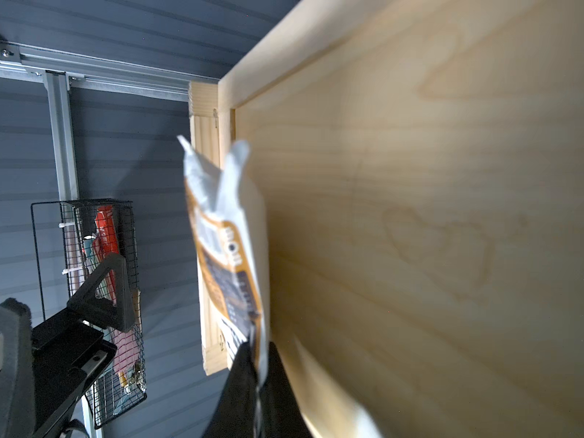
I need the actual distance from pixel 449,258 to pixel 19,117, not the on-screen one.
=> approx 664 mm
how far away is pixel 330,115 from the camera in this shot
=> 72 mm from the camera.
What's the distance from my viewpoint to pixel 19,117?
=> Depth: 391 mm.
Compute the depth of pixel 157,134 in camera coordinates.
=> I'd say 538 mm.
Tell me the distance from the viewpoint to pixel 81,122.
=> 450 mm.
